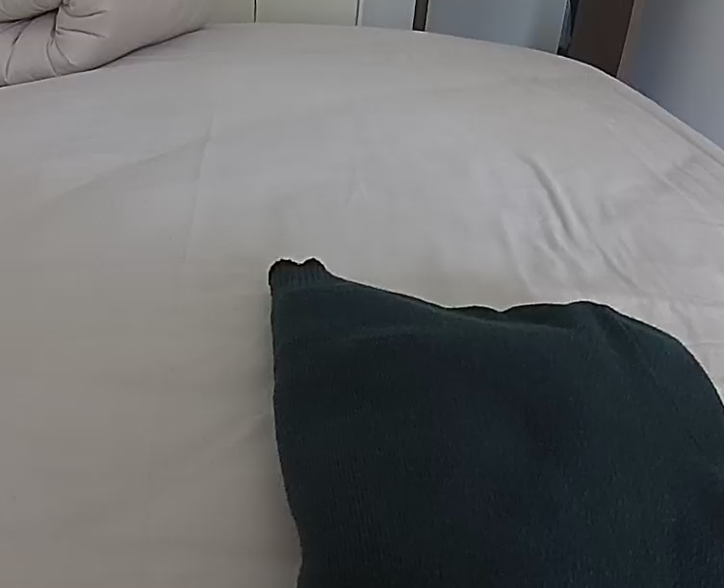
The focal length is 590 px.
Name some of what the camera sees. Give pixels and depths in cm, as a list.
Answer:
- rolled beige duvet (29, 6): 92.9 cm
- dark green sweater (519, 553): 20.1 cm
- wide bed (115, 332): 34.7 cm

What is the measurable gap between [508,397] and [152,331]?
216 millimetres

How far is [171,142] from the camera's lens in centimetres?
63.8

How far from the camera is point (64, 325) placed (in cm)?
35.0

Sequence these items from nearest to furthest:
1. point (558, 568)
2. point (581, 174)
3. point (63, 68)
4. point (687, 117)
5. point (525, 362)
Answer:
point (558, 568) < point (525, 362) < point (581, 174) < point (63, 68) < point (687, 117)

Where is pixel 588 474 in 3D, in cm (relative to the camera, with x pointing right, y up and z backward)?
(10.0, -7.3, -23.4)

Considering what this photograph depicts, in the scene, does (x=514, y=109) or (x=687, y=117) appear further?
(x=687, y=117)

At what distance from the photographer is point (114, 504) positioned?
0.788ft

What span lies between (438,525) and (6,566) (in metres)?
0.190

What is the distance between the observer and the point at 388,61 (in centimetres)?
106.3

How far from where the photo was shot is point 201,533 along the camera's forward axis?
9.18 inches

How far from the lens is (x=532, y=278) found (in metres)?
0.440

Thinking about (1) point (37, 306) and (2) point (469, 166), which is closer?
(1) point (37, 306)

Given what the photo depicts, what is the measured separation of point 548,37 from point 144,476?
3693 mm

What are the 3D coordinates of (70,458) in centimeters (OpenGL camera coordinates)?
(-14.6, -7.6, -26.0)

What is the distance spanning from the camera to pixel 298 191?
0.534 metres

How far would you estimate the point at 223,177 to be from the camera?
553mm

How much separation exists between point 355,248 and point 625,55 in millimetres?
1926
